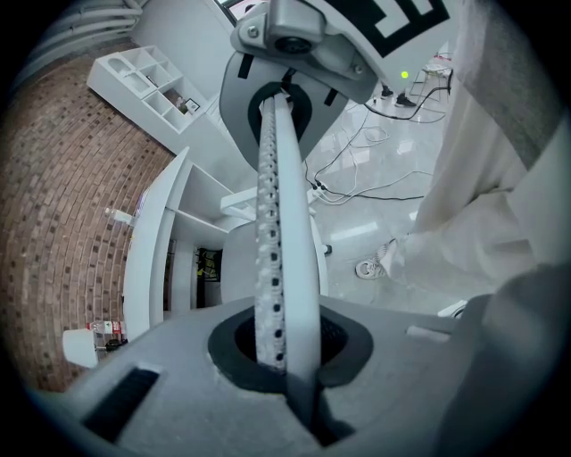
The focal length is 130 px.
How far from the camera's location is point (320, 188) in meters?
0.973

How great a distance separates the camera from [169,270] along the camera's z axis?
2.967 ft

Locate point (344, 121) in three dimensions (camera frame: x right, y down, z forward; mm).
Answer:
(629, -1104, 1150)

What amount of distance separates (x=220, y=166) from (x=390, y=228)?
5.603 ft

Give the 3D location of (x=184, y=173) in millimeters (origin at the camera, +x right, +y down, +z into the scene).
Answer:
(-527, -273, 580)

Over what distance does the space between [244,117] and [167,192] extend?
60.4 cm

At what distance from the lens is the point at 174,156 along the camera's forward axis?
1131mm

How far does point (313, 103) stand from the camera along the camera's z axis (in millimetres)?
79

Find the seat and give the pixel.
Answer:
(240, 269)

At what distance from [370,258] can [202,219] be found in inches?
53.22

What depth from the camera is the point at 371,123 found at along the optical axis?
1.023 meters

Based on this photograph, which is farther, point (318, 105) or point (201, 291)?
point (201, 291)

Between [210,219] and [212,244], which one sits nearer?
[212,244]

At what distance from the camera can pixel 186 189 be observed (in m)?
0.795

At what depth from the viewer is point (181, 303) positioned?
72.7 cm

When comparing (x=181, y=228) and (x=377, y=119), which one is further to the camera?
(x=377, y=119)

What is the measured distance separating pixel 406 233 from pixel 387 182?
15.22 inches

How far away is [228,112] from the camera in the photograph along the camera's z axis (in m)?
0.075
